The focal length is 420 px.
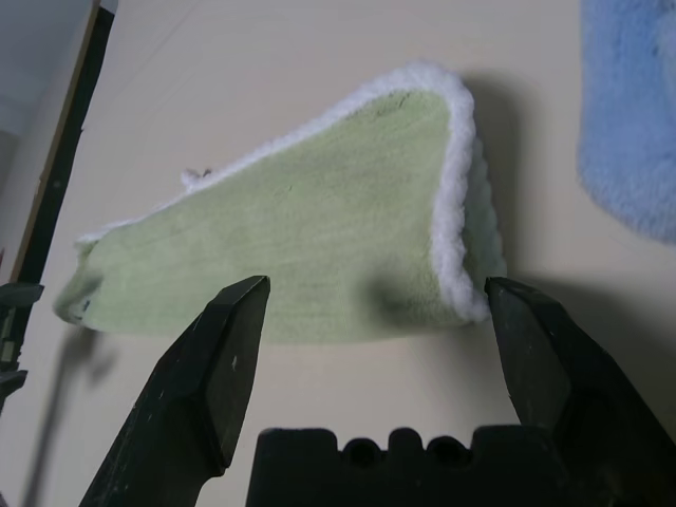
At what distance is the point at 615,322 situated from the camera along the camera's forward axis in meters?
0.112

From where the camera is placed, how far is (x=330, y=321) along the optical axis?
6.83 inches

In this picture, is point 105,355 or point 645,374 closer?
point 645,374

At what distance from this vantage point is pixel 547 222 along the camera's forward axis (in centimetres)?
13.2

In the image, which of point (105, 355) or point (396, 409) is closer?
point (396, 409)

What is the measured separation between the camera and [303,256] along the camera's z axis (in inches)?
7.35

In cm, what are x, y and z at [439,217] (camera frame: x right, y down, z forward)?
(3.3, -1.2, 12.8)

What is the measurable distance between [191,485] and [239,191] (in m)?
0.177

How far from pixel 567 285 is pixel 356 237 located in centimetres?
7.7

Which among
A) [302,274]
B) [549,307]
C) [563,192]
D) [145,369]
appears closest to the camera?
[549,307]

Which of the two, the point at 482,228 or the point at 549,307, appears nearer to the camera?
the point at 549,307

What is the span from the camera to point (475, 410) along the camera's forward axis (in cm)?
13.2

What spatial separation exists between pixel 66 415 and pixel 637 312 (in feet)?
1.650

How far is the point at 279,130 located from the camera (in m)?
0.268

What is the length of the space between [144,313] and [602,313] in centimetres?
29.2

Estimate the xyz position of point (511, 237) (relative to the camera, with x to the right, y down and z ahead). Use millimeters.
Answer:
(61, -6, 140)

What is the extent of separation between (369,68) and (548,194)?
0.127 metres

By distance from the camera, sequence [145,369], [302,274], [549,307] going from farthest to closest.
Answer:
[145,369] → [302,274] → [549,307]

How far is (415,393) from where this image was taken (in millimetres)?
149

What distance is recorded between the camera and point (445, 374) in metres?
0.143

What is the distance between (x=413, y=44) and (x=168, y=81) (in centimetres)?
38.1

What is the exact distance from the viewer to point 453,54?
0.180 m

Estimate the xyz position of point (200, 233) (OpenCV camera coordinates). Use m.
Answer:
(-0.082, -0.013, 0.257)
